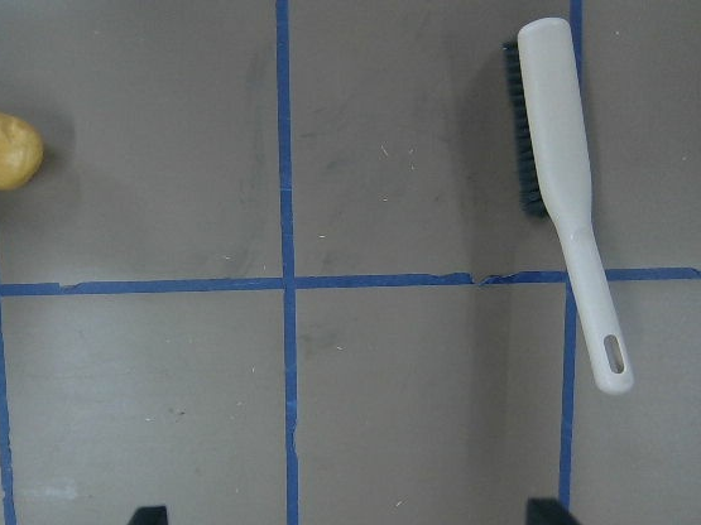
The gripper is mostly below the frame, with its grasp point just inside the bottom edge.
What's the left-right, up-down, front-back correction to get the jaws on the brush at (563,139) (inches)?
Right 7.0 inches, up 5.9 inches, forward 11.2 inches
